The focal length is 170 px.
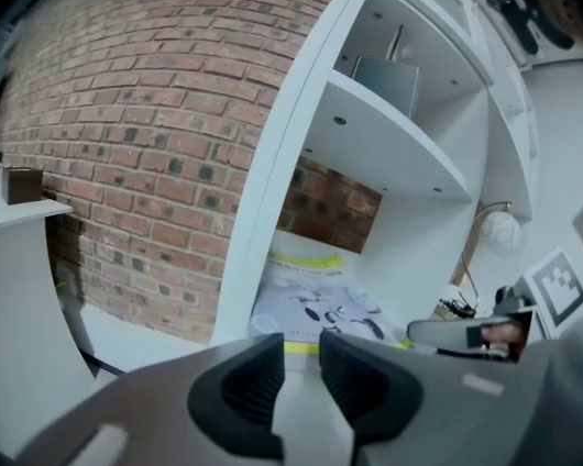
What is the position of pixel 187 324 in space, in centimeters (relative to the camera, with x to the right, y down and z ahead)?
(-34.6, 29.3, 44.7)

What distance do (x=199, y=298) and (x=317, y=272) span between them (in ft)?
1.216

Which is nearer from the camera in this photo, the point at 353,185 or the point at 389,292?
the point at 389,292

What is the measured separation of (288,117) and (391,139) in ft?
0.390

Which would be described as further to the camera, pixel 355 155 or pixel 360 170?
pixel 360 170

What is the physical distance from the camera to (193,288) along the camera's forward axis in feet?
1.408

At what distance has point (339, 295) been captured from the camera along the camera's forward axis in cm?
23.4

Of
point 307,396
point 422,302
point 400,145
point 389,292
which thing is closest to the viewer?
point 307,396

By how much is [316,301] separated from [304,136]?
0.179m

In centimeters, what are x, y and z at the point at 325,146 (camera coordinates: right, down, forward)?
(5.2, -13.8, 24.9)

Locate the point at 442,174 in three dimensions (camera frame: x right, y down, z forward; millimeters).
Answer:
(187, -79, 160)

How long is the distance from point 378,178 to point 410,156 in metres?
0.125

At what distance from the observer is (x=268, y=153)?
115 mm

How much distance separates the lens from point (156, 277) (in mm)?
404

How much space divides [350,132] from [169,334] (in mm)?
732

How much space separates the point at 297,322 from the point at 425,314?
0.696 feet

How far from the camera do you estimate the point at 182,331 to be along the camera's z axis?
44.8 cm

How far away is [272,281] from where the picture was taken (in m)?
0.211

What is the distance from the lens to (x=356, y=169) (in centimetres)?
29.4

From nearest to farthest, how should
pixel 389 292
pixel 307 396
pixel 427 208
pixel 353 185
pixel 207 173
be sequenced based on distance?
pixel 307 396, pixel 427 208, pixel 389 292, pixel 207 173, pixel 353 185

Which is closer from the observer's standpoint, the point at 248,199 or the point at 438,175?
the point at 248,199

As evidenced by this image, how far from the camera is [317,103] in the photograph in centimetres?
11.3

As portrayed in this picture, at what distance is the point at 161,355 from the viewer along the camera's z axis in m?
0.381
